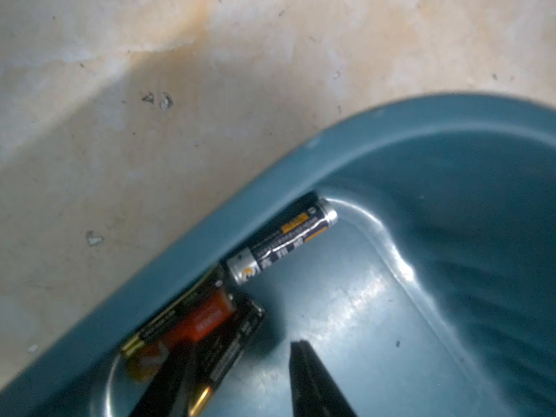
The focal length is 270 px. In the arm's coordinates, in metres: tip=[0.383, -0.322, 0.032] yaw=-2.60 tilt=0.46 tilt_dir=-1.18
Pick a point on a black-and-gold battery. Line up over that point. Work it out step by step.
Black-and-gold battery: at (231, 352)
Going straight down, the gripper lands at: (249, 344)
Error right in the picture ≈ -0.006 m
Error up in the picture ≈ -0.002 m
Picture right, in the arm's axes = (cos(yaw), sin(yaw)) = (cos(-2.60), sin(-2.60)) = (-0.857, -0.516)
Picture up, in the arm's axes = (-sin(yaw), cos(yaw)) = (0.516, -0.857)
Move = error right × picture right + error up × picture up = -0.006 × (-0.857, -0.516) + (-0.002) × (0.516, -0.857) = (0.004, 0.005) m
Goal = tip + move = (0.383, -0.322) + (0.004, 0.005) = (0.387, -0.317) m
Distance to move = √(0.004² + 0.005²) = 0.006 m
Lined up already (within 0.02 m)? 0.006 < 0.02, so yes
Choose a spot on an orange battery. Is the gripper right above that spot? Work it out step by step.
Orange battery: at (206, 320)
Going straight down, the gripper lands at: (249, 344)
Error right in the picture ≈ -0.015 m
Error up in the picture ≈ 0.009 m
Picture right, in the arm's axes = (cos(yaw), sin(yaw)) = (cos(-2.60), sin(-2.60)) = (-0.857, -0.516)
Picture up, in the arm's axes = (-sin(yaw), cos(yaw)) = (0.516, -0.857)
Move = error right × picture right + error up × picture up = -0.015 × (-0.857, -0.516) + 0.009 × (0.516, -0.857) = (0.017, 0.000) m
Goal = tip + move = (0.383, -0.322) + (0.017, 0.000) = (0.400, -0.322) m
Distance to move = √(0.017² + 0.000²) = 0.017 m
Lined up (within 0.02 m)? 0.017 < 0.02, so yes
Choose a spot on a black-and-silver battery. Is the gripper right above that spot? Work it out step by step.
Black-and-silver battery: at (280, 242)
Going straight down, the gripper lands at: (249, 344)
Error right in the picture ≈ 0.011 m
Error up in the picture ≈ 0.036 m
Picture right, in the arm's axes = (cos(yaw), sin(yaw)) = (cos(-2.60), sin(-2.60)) = (-0.857, -0.516)
Picture up, in the arm's axes = (-sin(yaw), cos(yaw)) = (0.516, -0.857)
Move = error right × picture right + error up × picture up = 0.011 × (-0.857, -0.516) + 0.036 × (0.516, -0.857) = (0.009, -0.037) m
Goal = tip + move = (0.383, -0.322) + (0.009, -0.037) = (0.392, -0.359) m
Distance to move = √(0.009² + (-0.037)²) = 0.038 m
Lined up (within 0.02 m)? 0.038 ≥ 0.02, so no
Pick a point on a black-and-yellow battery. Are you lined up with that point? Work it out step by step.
Black-and-yellow battery: at (161, 327)
Going straight down, the gripper lands at: (249, 344)
Error right in the picture ≈ -0.031 m
Error up in the picture ≈ 0.008 m
Picture right, in the arm's axes = (cos(yaw), sin(yaw)) = (cos(-2.60), sin(-2.60)) = (-0.857, -0.516)
Picture up, in the arm's axes = (-sin(yaw), cos(yaw)) = (0.516, -0.857)
Move = error right × picture right + error up × picture up = -0.031 × (-0.857, -0.516) + 0.008 × (0.516, -0.857) = (0.031, 0.009) m
Goal = tip + move = (0.383, -0.322) + (0.031, 0.009) = (0.414, -0.313) m
Distance to move = √(0.031² + 0.009²) = 0.032 m
Lined up (within 0.02 m)? 0.032 ≥ 0.02, so no
